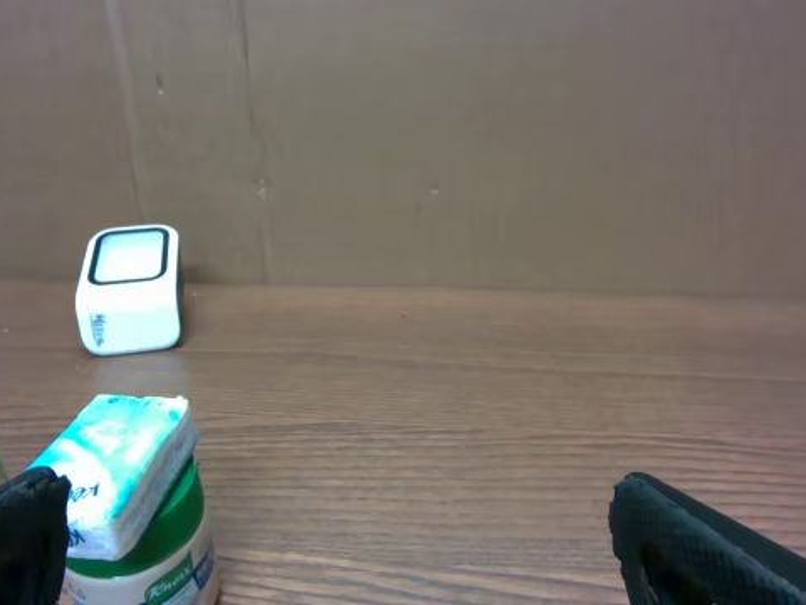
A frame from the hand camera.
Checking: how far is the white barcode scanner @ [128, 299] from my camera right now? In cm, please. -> Roughly 49.1 centimetres
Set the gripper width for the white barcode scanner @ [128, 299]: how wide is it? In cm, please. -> Roughly 9.3 centimetres
